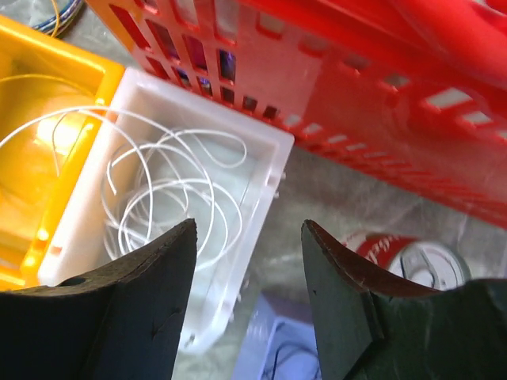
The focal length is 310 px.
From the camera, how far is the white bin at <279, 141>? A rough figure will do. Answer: roughly 215 millimetres
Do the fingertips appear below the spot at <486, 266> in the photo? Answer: no
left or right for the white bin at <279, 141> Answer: right
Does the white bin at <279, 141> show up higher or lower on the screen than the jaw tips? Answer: higher
